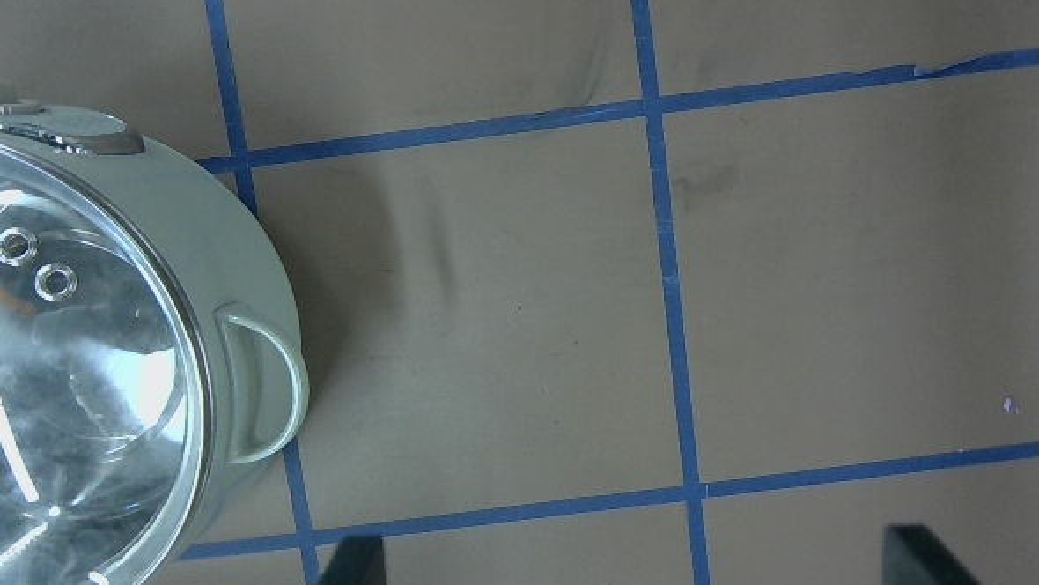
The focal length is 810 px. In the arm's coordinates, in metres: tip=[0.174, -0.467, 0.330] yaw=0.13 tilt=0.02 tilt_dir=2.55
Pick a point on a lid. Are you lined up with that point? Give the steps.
Lid: at (99, 358)
Where the gripper would land: (595, 296)
Error right in the image ≈ -0.267 m
Error up in the image ≈ -0.022 m
Image right, in the arm's axes = (cos(yaw), sin(yaw)) = (cos(0.13), sin(0.13)) = (0.992, 0.130)
Image up, in the arm's axes = (-sin(yaw), cos(yaw)) = (-0.130, 0.992)
Move = error right × image right + error up × image up = -0.267 × (0.992, 0.130) + (-0.022) × (-0.130, 0.992) = (-0.262, -0.057) m
New position = tip + move = (0.174, -0.467) + (-0.262, -0.057) = (-0.088, -0.524) m
Distance to move = √((-0.262)² + (-0.057)²) = 0.268 m
Lined up (within 0.02 m)? 0.268 ≥ 0.02, so no
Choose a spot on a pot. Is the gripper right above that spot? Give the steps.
Pot: at (154, 385)
Where the gripper would land: (595, 296)
Error right in the image ≈ -0.241 m
Error up in the image ≈ -0.037 m
Image right, in the arm's axes = (cos(yaw), sin(yaw)) = (cos(0.13), sin(0.13)) = (0.992, 0.130)
Image up, in the arm's axes = (-sin(yaw), cos(yaw)) = (-0.130, 0.992)
Move = error right × image right + error up × image up = -0.241 × (0.992, 0.130) + (-0.037) × (-0.130, 0.992) = (-0.234, -0.068) m
New position = tip + move = (0.174, -0.467) + (-0.234, -0.068) = (-0.060, -0.535) m
Distance to move = √((-0.234)² + (-0.068)²) = 0.244 m
Lined up (within 0.02 m)? 0.244 ≥ 0.02, so no
